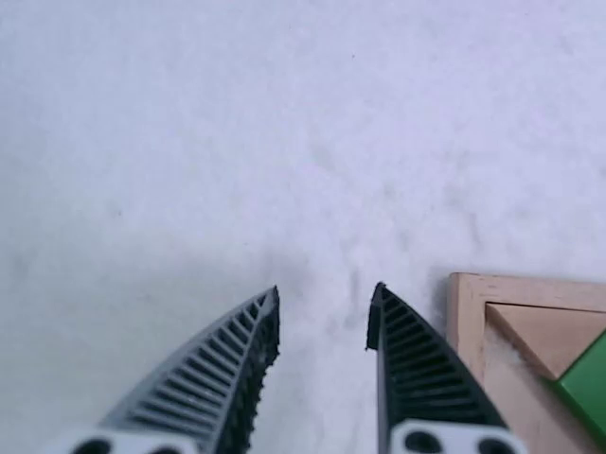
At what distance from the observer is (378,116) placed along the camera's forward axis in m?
0.16

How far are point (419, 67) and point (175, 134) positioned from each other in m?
0.10

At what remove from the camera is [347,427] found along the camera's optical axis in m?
0.14

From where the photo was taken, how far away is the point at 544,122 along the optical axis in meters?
0.17

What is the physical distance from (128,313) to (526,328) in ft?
0.44

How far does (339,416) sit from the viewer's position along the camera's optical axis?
0.14 m

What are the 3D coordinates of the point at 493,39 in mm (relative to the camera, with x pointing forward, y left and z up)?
(173, -77, 77)

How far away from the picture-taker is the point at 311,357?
0.15 meters

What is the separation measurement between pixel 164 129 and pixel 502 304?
134 millimetres

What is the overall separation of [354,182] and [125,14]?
0.11m

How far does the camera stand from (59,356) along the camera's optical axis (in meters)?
0.14

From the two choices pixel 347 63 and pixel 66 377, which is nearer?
pixel 66 377

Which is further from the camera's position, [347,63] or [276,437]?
[347,63]

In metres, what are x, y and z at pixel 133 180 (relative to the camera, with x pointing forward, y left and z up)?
(0.152, 0.061, 0.017)

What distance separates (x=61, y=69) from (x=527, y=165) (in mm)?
178

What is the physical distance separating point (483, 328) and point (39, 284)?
0.15 meters

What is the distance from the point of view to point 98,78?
157 millimetres

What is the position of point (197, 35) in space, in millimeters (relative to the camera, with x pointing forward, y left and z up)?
(163, 40, 74)

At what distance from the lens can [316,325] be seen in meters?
0.15

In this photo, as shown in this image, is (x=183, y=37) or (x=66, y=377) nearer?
(x=66, y=377)

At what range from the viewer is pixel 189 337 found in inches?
5.72
